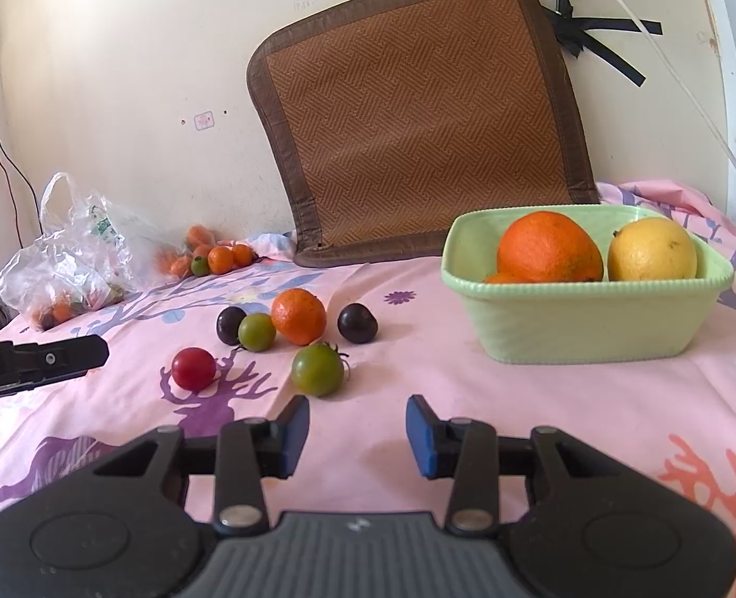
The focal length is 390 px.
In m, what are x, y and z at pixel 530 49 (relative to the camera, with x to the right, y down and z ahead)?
(0.189, -0.288, 0.358)

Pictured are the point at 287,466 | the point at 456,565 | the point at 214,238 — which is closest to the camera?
the point at 456,565

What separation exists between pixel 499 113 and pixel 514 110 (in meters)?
0.018

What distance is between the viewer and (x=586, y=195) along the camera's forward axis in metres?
0.409

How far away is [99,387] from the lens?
257 mm

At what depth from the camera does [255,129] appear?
493 mm

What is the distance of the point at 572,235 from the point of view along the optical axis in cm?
19.8

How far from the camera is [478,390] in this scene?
19.0 centimetres

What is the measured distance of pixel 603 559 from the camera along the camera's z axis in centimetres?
4.1

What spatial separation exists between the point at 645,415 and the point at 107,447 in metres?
0.293

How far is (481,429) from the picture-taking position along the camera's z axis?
9.1cm

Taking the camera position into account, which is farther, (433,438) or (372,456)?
(372,456)

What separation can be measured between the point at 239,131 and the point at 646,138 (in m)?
0.552

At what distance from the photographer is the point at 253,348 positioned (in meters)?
0.265

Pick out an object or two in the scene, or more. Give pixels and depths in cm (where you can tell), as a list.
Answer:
- light green basket (591, 321): 16.9 cm
- stem (340, 352)
- yellow fruit (651, 250): 17.8 cm
- small green fruit (257, 332): 26.3 cm
- red tomato (194, 369): 22.9 cm

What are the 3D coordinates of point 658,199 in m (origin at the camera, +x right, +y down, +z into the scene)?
(0.362, -0.126, 0.378)

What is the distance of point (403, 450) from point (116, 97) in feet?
2.264
